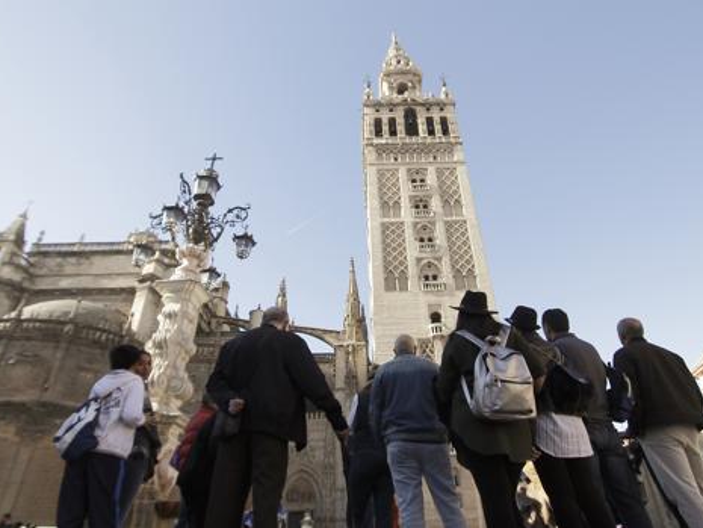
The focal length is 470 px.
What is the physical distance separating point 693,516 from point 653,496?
1.98 metres

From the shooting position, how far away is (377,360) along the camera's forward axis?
2493cm

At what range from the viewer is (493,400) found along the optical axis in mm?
2671

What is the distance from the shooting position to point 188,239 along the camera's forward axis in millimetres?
9590

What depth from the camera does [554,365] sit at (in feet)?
10.7

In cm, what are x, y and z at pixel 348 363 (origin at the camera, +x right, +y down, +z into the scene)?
(-10, 502, 2386)

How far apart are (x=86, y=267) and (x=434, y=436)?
3082 centimetres

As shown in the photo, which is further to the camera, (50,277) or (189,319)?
(50,277)

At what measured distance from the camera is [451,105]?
3741cm

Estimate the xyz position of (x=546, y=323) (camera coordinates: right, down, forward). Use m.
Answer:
(1.75, 0.53, 4.12)

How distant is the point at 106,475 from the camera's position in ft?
11.5

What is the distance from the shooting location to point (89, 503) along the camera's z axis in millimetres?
3440

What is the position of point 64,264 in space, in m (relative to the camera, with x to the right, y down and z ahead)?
(-17.24, -0.01, 29.73)

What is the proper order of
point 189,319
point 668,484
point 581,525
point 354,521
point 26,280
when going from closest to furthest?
point 581,525 < point 668,484 < point 354,521 < point 189,319 < point 26,280

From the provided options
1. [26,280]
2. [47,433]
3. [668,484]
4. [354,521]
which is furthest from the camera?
[26,280]

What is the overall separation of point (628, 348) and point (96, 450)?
419 centimetres

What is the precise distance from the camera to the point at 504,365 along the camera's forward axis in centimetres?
276

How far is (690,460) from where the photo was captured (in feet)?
11.7

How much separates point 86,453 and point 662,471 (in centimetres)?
427

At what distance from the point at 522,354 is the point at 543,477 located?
2.71 ft

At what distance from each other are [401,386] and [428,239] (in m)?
26.9

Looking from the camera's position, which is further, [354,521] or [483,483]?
[354,521]
